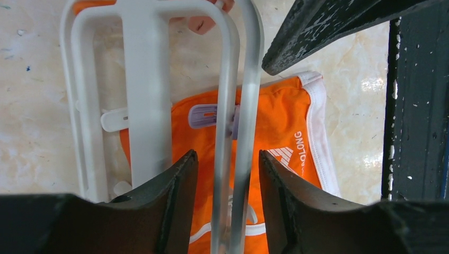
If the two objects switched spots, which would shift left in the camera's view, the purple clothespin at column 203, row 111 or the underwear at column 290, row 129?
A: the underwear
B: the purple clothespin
A
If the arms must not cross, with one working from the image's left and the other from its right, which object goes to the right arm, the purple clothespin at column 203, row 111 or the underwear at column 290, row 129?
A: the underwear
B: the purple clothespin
A
